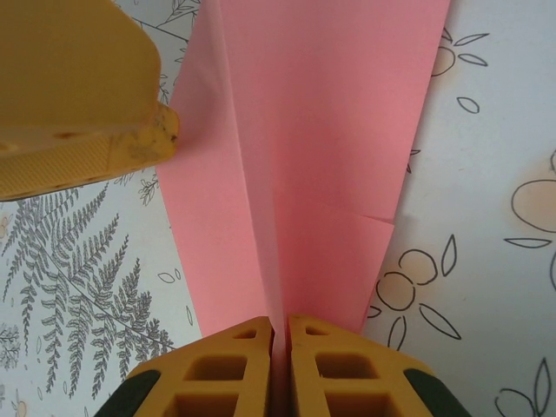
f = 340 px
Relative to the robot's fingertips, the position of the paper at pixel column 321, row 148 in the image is higher.
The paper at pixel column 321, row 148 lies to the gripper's right.
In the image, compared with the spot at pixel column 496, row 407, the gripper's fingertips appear higher.
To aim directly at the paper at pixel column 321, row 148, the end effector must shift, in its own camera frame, up.
